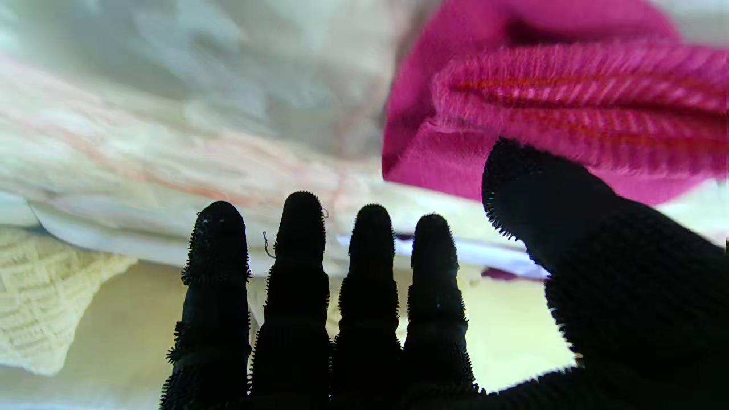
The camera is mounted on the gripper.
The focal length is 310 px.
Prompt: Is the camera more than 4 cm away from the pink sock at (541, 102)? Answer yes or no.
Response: yes

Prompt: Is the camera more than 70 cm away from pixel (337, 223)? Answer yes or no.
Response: no

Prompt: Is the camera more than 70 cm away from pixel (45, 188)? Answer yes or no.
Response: no

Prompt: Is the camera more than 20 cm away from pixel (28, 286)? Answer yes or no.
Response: yes

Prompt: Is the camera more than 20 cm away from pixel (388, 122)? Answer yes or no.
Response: no

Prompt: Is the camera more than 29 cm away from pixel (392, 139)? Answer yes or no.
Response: no

